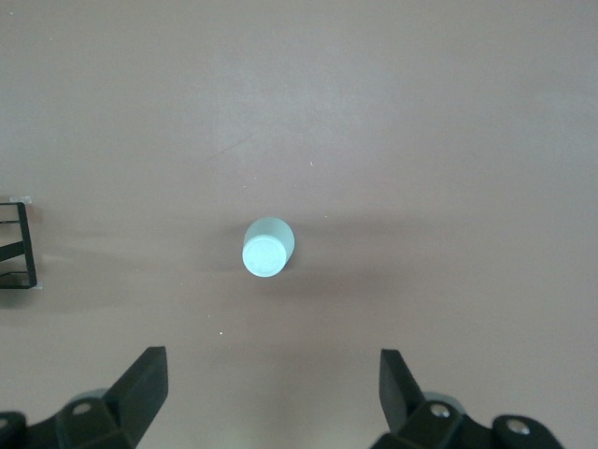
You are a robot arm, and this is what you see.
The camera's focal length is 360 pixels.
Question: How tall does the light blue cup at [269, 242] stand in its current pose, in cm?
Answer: 8.7 centimeters

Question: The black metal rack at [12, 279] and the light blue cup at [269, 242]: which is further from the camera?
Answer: the black metal rack

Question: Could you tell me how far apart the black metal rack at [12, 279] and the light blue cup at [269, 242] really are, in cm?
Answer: 41.8 centimeters

